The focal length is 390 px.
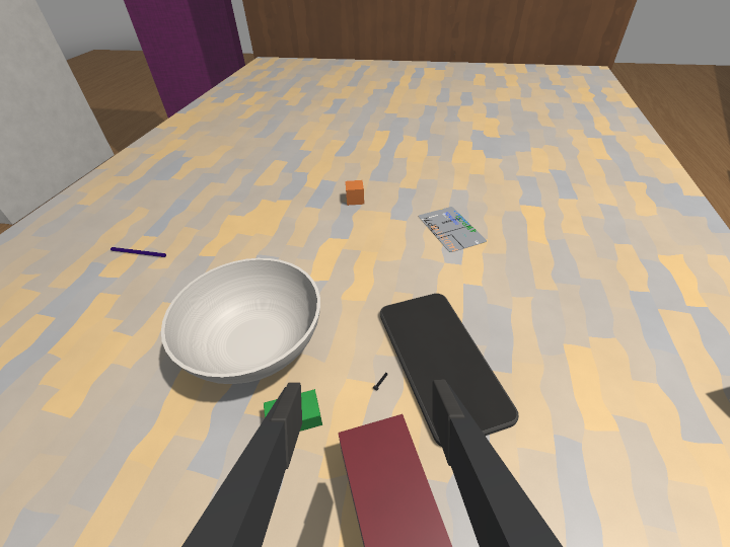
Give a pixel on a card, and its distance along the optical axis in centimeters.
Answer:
(451, 229), 50.9 centimeters

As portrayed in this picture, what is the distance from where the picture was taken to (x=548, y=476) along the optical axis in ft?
0.95

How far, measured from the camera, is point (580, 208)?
1.759 ft

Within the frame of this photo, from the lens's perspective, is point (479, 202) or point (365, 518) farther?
point (479, 202)

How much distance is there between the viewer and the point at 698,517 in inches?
10.50

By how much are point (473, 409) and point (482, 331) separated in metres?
0.09

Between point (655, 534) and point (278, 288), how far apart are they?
1.181 feet

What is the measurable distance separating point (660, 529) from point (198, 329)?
1.304ft

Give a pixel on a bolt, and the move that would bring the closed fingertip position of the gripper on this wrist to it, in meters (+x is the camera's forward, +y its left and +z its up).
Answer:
(380,381), offset (0.181, -0.013, -0.042)

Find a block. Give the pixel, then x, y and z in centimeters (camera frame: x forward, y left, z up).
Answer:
[390, 487], at (25.5, -1.7, -14.1)

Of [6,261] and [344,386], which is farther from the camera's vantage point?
[6,261]

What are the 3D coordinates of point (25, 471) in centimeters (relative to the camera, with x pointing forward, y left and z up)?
(30.4, 26.5, -15.5)

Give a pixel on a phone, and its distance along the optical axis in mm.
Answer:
(445, 356), 359 mm

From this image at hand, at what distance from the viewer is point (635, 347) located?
0.37 metres

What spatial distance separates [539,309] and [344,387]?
219mm

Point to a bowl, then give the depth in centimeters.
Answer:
(241, 320), 40.3 centimeters

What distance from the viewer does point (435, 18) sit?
98.8cm

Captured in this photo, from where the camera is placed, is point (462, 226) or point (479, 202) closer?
point (462, 226)

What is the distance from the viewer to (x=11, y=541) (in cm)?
27.0

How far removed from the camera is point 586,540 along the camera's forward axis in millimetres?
259

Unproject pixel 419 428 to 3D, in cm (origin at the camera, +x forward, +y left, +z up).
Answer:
(31.8, -4.4, -12.7)

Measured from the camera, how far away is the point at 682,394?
1.090 feet
